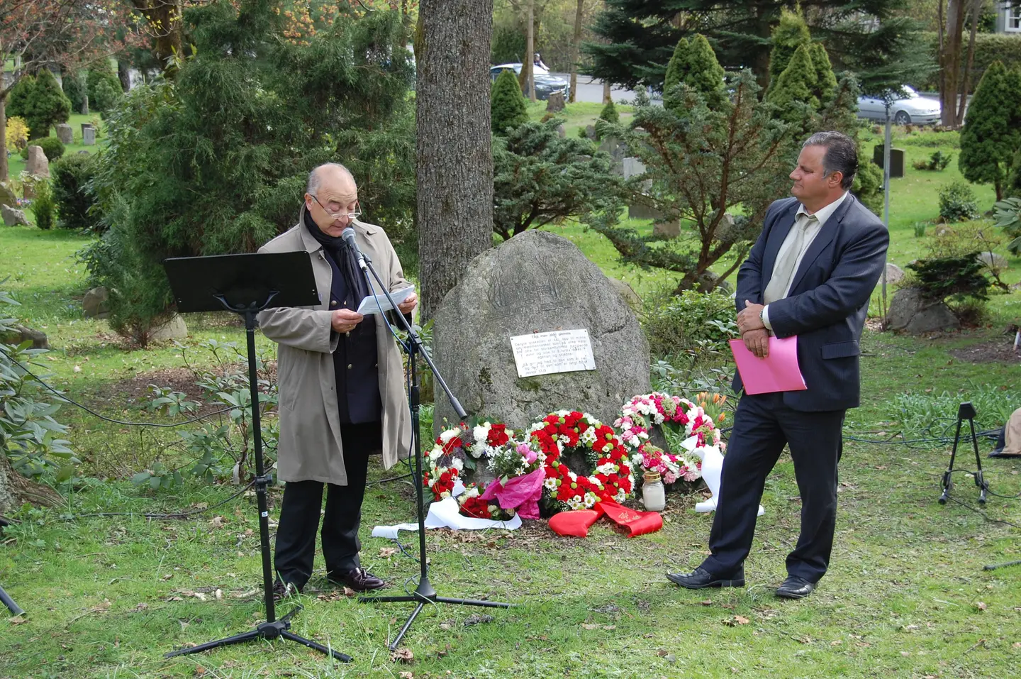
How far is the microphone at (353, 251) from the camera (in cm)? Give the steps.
Opposite edges: (346, 227), (361, 270)
Real span parallel to the image plane ≈ 18.0 cm
Apparent span = sqrt((361 - 346)^2 + (270 - 227)^2) = 46 px
Focal length ≈ 990 px
Depth = focal length * real span / apparent span = 990 * 18.0 / 46 = 387.4 cm
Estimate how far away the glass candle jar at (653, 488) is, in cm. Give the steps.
Opposite edges: (652, 470), (655, 511)
Real span parallel to the image plane ≈ 25.5 cm
Apparent span = sqrt((655 - 652)^2 + (511 - 470)^2) = 41 px
Depth = focal length * real span / apparent span = 990 * 25.5 / 41 = 615.7 cm
